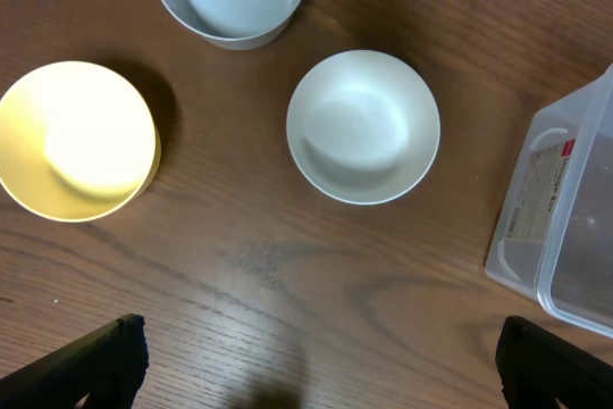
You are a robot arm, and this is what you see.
In the gripper's camera frame, the direction toward the white cup at (x=237, y=24) is up.
To center on the white cup at (x=237, y=24), the arm must translate left.
The white bowl at (x=363, y=120) lies roughly 260 millimetres from the fingertips.
The lateral shift required before the jaws line up with the yellow bowl at (x=73, y=135) is 207 millimetres left.
The z-distance from the camera to the yellow bowl at (x=73, y=135) is 311 millimetres.
